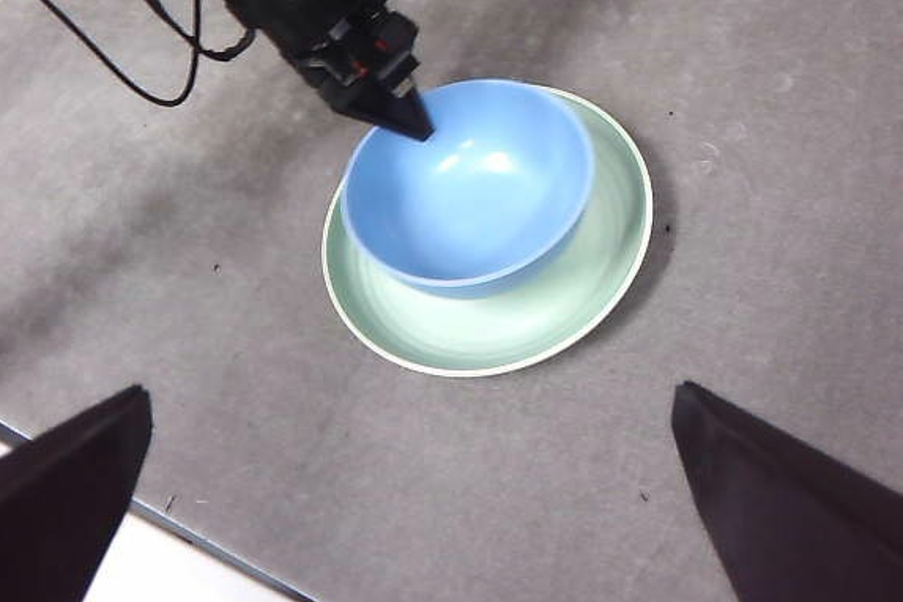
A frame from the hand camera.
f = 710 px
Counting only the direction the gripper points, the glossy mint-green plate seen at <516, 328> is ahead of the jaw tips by 25 centimeters.
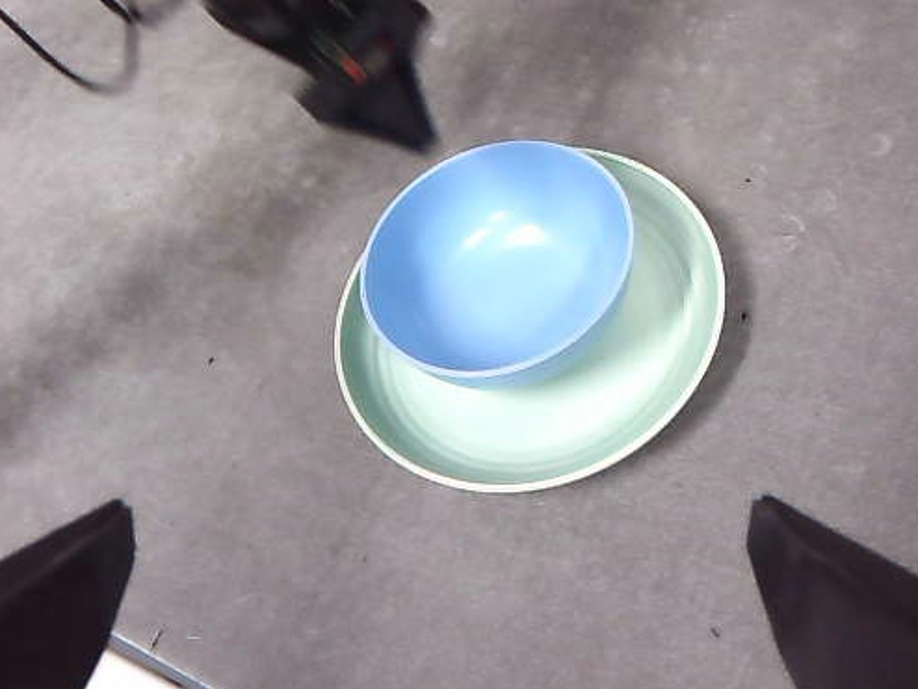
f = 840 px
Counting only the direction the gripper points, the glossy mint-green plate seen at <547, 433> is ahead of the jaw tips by 25 centimeters.
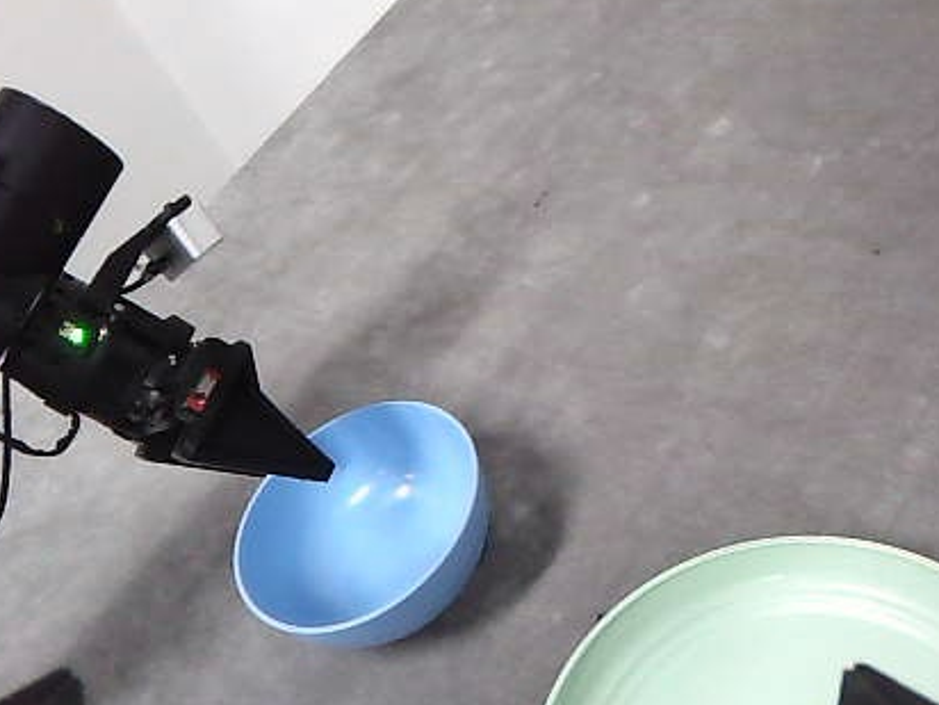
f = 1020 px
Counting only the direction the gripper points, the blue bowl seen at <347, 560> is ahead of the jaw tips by 37 centimeters.
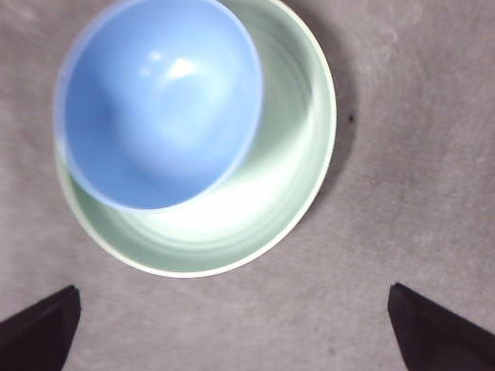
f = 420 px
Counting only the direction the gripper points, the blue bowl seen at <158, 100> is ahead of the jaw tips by 22 centimeters.
